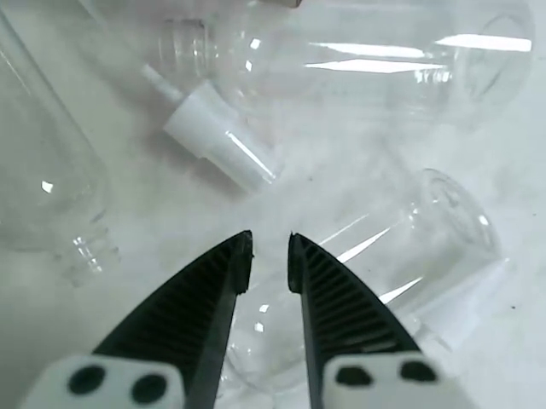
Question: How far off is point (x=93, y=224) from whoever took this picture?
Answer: 6.1 inches

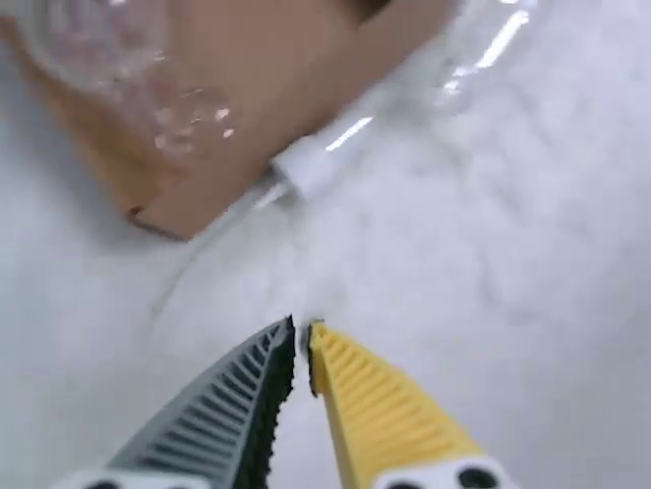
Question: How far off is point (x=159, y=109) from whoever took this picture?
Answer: 8.1 inches

